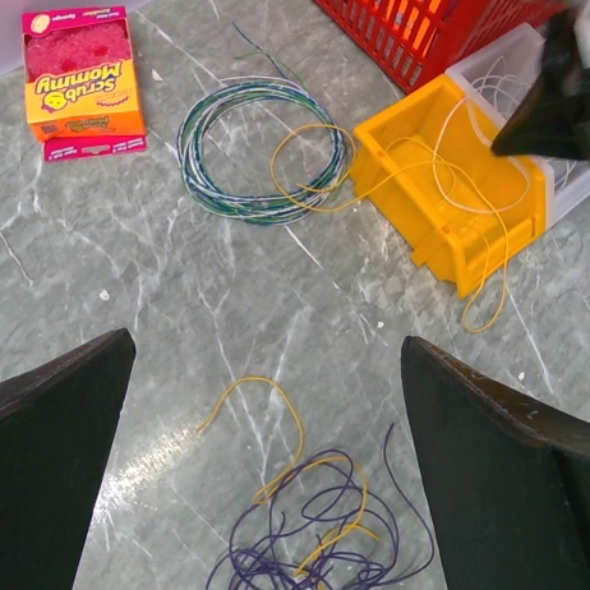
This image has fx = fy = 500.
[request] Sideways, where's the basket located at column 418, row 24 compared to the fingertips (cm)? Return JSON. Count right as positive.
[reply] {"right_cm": 12.8}
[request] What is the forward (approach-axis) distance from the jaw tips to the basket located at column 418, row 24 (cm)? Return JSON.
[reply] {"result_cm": 41.3}
